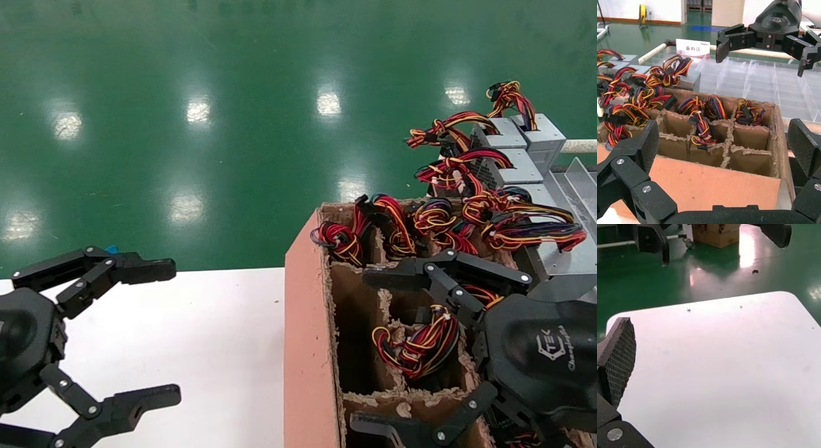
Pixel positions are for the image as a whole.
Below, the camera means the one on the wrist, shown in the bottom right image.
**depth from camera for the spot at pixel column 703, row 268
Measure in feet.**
It's roughly 8.8 feet from the lens.

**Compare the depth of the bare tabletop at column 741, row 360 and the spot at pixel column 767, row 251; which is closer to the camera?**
The bare tabletop at column 741, row 360 is closest.

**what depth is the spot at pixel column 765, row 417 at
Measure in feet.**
Approximately 2.3 feet.

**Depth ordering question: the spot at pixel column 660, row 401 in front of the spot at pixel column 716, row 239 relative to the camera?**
yes

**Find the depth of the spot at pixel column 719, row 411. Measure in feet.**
Roughly 2.4 feet.

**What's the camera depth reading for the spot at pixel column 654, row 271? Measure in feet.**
Estimated at 8.8 feet.

